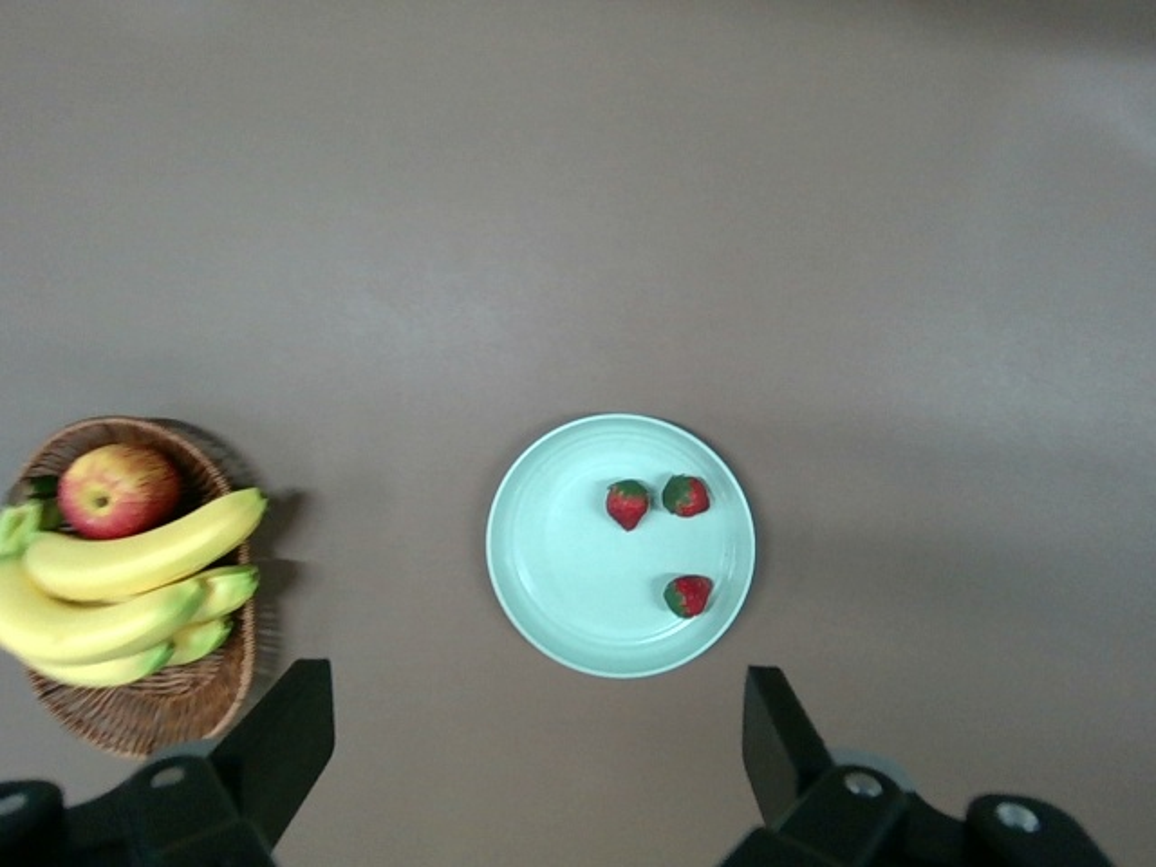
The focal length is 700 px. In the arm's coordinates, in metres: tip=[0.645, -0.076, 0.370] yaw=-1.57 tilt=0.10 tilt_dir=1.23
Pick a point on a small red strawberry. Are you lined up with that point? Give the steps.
Small red strawberry: at (627, 497)
Going straight down, the gripper lands at: (613, 499)
Offset right in the image ~ 0.010 m
Offset up in the image ~ 0.001 m
Image right, in the arm's axes = (cos(yaw), sin(yaw)) = (cos(-1.57), sin(-1.57)) = (0.001, -1.000)
Image up, in the arm's axes = (-sin(yaw), cos(yaw)) = (1.000, 0.001)
Move = offset right * image right + offset up * image up = 0.010 * (0.001, -1.000) + 0.001 * (1.000, 0.001) = (0.001, -0.010) m
Target = tip + move = (0.645, -0.076) + (0.001, -0.010) = (0.646, -0.086) m
Length of the move = sqrt(0.001**2 + (-0.010)**2) = 0.010 m
Lined up (within 0.02 m)? 0.010 < 0.02, so yes
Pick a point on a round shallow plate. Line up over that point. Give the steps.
Round shallow plate: at (580, 582)
Going straight down, the gripper lands at: (613, 499)
Offset right in the image ~ -0.028 m
Offset up in the image ~ -0.068 m
Image right, in the arm's axes = (cos(yaw), sin(yaw)) = (cos(-1.57), sin(-1.57)) = (0.001, -1.000)
Image up, in the arm's axes = (-sin(yaw), cos(yaw)) = (1.000, 0.001)
Move = offset right * image right + offset up * image up = -0.028 * (0.001, -1.000) + (-0.068) * (1.000, 0.001) = (-0.068, 0.028) m
Target = tip + move = (0.645, -0.076) + (-0.068, 0.028) = (0.577, -0.048) m
Length of the move = sqrt((-0.068)**2 + 0.028**2) = 0.074 m
Lined up before moving (within 0.02 m)? 0.074 >= 0.02, so no
